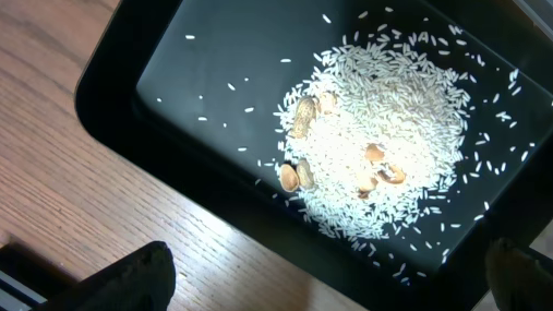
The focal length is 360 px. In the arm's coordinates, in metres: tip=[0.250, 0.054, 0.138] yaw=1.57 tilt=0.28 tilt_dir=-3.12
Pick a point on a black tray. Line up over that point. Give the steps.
Black tray: pixel (255, 2)
Spot straight below the gripper: (328, 145)
Error right in the picture: about -0.047 m
Error up in the picture: about 0.092 m
Picture right, in the arm's axes = (cos(yaw), sin(yaw)) = (cos(1.57), sin(1.57)) = (0.001, 1.000)
Picture up, in the arm's axes = (-sin(yaw), cos(yaw)) = (-1.000, 0.001)
Move = error right * picture right + error up * picture up = -0.047 * (0.001, 1.000) + 0.092 * (-1.000, 0.001) = (-0.092, -0.047) m
Target = tip + move = (0.250, 0.054) + (-0.092, -0.047) = (0.158, 0.007) m
Length of the move = sqrt((-0.092)^2 + (-0.047)^2) = 0.103 m
Already lined up (within 0.02 m)? 0.103 >= 0.02, so no
